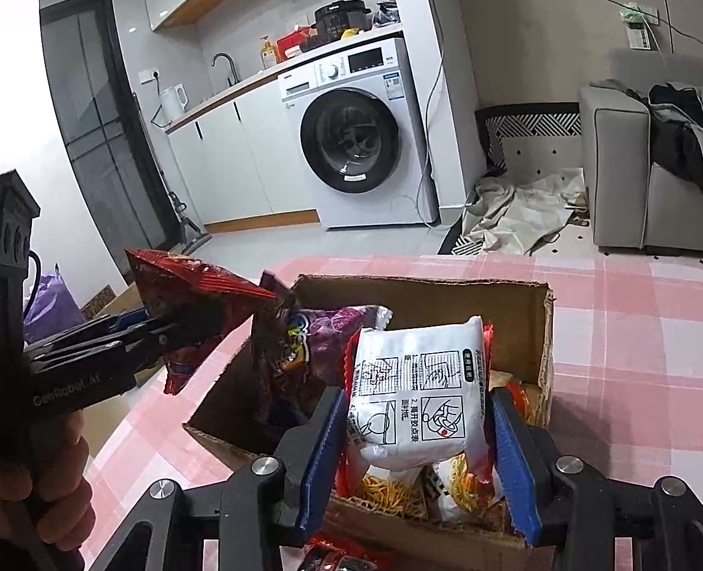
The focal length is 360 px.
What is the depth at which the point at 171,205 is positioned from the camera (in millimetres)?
2937

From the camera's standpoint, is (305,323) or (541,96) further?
(541,96)

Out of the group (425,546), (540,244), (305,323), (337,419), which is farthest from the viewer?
(540,244)

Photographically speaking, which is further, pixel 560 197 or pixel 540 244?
pixel 560 197

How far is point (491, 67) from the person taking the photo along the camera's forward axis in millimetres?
2056

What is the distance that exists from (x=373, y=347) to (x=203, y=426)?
0.562 ft

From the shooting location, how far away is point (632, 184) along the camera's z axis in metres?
1.04

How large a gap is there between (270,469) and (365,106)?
6.438 feet

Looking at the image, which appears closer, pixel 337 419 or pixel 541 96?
pixel 337 419

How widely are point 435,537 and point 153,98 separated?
348.0 cm

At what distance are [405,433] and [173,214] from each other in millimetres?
3389

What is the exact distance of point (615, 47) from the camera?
59.86 inches

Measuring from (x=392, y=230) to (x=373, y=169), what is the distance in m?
0.39

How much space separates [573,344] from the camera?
0.30 meters

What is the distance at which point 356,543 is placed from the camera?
0.650 ft

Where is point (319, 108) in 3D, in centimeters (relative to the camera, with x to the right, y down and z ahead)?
(-21.3, -100.4, 190.0)

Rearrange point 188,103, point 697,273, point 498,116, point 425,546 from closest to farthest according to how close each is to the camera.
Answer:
point 425,546 < point 697,273 < point 498,116 < point 188,103

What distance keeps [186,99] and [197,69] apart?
431 mm

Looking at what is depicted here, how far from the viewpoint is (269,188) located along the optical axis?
2.54 m

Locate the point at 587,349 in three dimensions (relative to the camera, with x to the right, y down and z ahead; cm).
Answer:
(22.3, 6.0, 28.9)

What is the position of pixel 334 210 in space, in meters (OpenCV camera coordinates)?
(-0.119, -0.478, 2.296)

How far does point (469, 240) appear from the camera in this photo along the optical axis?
1.67 m

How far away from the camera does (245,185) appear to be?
8.675 feet
